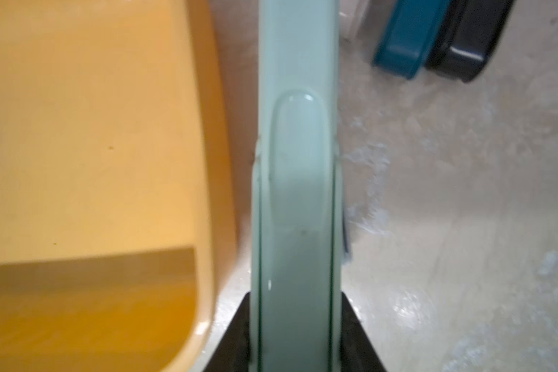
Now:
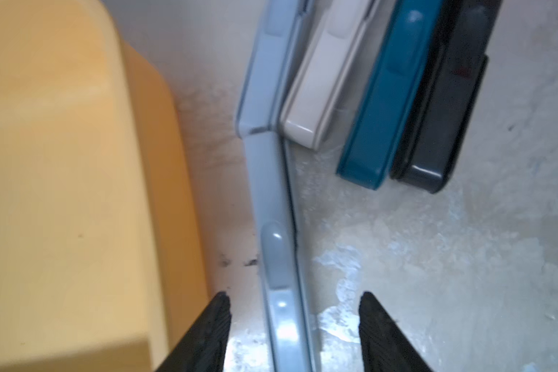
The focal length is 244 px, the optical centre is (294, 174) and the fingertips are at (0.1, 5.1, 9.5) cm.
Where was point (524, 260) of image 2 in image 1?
[555, 154]
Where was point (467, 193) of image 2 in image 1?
[502, 90]
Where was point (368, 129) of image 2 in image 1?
[408, 10]
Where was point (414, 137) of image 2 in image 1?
[456, 18]
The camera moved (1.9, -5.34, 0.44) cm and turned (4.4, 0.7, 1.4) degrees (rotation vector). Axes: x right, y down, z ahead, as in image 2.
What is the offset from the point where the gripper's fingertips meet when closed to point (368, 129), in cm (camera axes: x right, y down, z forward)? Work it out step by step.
In image 1: (408, 10)
Lens distortion: small
Corrected for the turn = (408, 10) rotated by (-4.4, -0.7, -1.4) degrees = (396, 34)
Disparity in y = 34 - 129 = -95 px
Pixels from centre = 34 - 174 = -140 px
Depth = (focal length × move down - pixels from centre × move ahead) / disparity = (244 × (-5.34) - (-140) × 0.44) / (-95) = (-1302.96 - (-61.6)) / (-95) = -1241.36 / (-95) = 13.1 cm
Right of the camera = (x - centre x) × depth / focal length = (368 - 294) × 13.1 / 244 = 4.0 cm
Down from the camera = (y - centre y) × depth / focal length = (129 - 174) × 13.1 / 244 = -2.4 cm
Offset = (right, down, depth) - fingertips = (4.0, -2.4, 13.1) - (0.1, 5.1, 9.5) = (3.9, -7.5, 3.6) cm
Would closing now pinch that exact spot? no
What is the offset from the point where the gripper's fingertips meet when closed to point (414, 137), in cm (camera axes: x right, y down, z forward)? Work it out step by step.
In image 1: (456, 18)
Lens distortion: small
Corrected for the turn = (456, 18) rotated by (-4.4, -0.7, -1.4) degrees = (441, 41)
Disparity in y = 41 - 137 = -96 px
Pixels from centre = 41 - 174 = -133 px
Depth = (focal length × move down - pixels from centre × move ahead) / disparity = (244 × (-5.34) - (-133) × 0.44) / (-96) = (-1302.96 - (-58.52)) / (-96) = -1244.44 / (-96) = 13.0 cm
Right of the camera ≈ 6.4 cm
Down from the camera ≈ -1.8 cm
Offset = (right, down, depth) - fingertips = (6.4, -1.8, 13.0) - (0.1, 5.1, 9.5) = (6.3, -6.9, 3.5) cm
Would closing now pinch that exact spot? no
